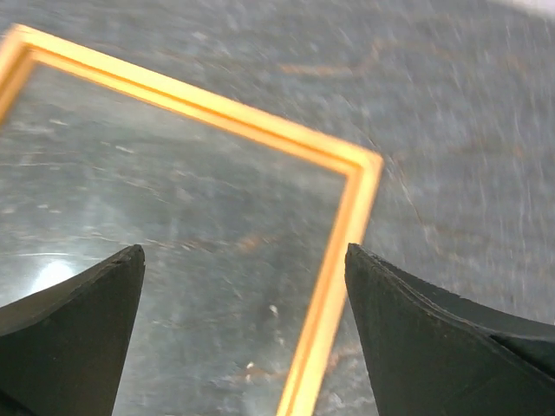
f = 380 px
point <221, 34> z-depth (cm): 35
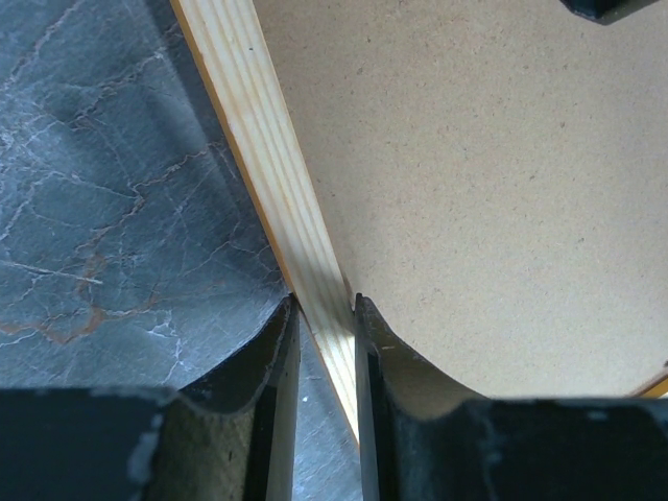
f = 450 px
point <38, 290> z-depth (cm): 12
